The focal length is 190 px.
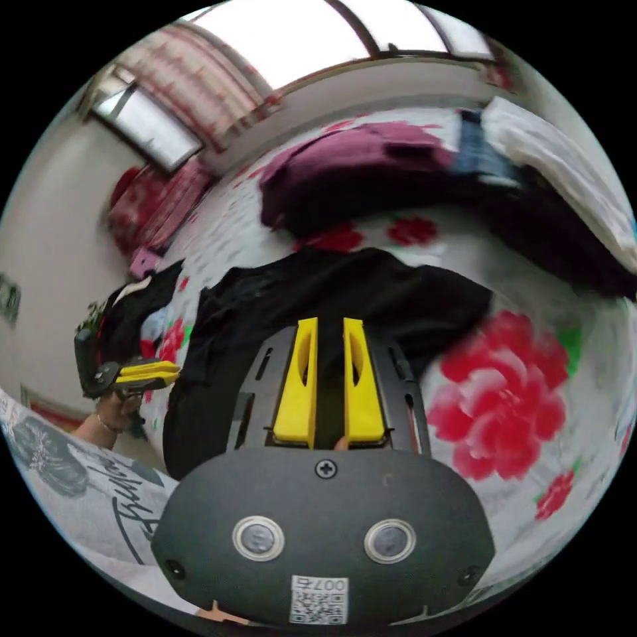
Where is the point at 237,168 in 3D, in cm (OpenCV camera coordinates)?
(-87.4, -171.8, 151.5)

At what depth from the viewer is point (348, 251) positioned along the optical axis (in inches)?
14.58

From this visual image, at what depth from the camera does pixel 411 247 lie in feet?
1.015

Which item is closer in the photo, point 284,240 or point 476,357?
point 476,357

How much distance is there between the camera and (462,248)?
0.263m

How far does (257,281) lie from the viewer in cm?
45.8

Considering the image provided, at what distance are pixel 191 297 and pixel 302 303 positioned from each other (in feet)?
1.816

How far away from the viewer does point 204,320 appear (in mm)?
468

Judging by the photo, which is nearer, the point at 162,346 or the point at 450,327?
the point at 450,327

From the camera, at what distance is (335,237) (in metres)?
0.403

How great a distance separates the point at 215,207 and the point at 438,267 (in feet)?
4.961

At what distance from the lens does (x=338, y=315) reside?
314 mm

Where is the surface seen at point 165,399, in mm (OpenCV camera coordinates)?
(-518, 252, 485)

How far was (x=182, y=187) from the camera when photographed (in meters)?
1.393

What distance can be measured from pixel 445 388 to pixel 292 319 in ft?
0.927

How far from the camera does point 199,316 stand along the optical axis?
0.486 meters

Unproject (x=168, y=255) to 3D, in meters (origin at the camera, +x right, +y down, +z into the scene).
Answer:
(-1.335, -0.626, 1.305)

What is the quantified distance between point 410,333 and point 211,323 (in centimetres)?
44.9

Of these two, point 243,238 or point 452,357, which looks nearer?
point 452,357

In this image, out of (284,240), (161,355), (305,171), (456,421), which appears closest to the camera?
(456,421)

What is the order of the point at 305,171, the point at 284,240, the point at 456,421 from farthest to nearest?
the point at 284,240 > the point at 305,171 > the point at 456,421

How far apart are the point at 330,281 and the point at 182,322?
591 millimetres
